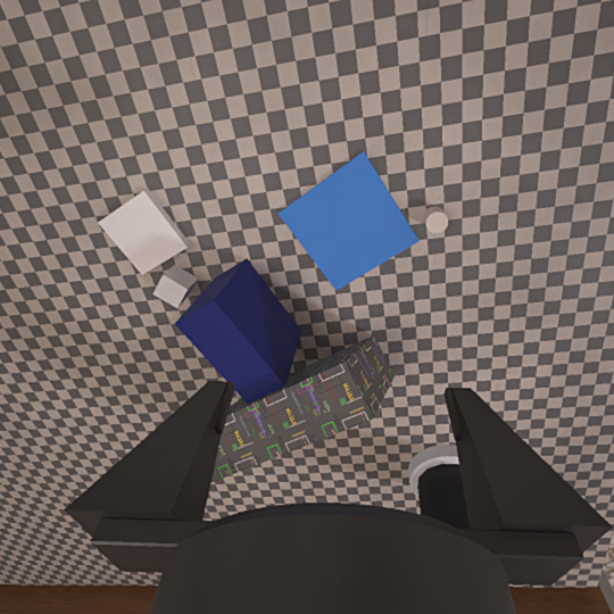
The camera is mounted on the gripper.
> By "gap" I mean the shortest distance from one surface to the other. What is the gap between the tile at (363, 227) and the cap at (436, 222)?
1.2 cm.
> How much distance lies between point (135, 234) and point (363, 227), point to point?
21.0 cm.
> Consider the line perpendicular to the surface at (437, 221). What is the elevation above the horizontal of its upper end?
90°.
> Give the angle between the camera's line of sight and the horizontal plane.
60°.
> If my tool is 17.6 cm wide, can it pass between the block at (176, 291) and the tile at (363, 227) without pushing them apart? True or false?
False.
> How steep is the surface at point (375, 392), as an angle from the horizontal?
90°.
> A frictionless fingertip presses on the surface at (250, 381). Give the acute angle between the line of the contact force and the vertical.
0°.
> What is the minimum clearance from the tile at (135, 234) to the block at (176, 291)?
0.8 cm.
